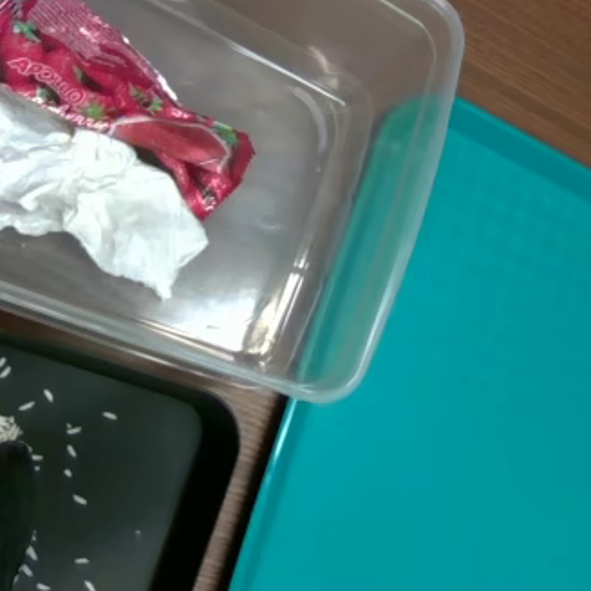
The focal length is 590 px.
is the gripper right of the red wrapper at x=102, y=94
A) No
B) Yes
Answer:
B
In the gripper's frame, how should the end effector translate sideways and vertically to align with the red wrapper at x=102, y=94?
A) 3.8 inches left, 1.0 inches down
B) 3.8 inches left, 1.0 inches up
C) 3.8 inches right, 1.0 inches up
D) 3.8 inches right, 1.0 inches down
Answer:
B
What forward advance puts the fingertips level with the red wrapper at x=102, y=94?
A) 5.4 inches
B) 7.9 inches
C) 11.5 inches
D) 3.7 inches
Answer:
B
